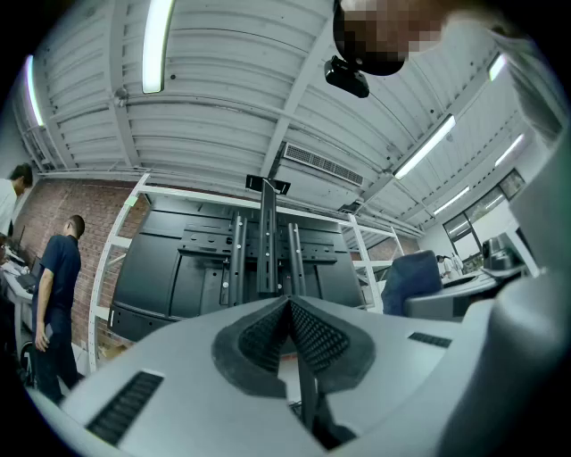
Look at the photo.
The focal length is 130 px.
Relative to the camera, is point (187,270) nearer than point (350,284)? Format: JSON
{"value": true}
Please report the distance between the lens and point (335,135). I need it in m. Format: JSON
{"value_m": 1.4}
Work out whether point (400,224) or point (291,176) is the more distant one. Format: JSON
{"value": "point (400,224)"}
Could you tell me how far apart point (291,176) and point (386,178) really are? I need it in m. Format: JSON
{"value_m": 1.6}
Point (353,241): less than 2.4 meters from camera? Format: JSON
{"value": true}
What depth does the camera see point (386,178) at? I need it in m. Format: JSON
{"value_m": 1.8}
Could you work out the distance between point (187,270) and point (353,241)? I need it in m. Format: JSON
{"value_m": 1.5}
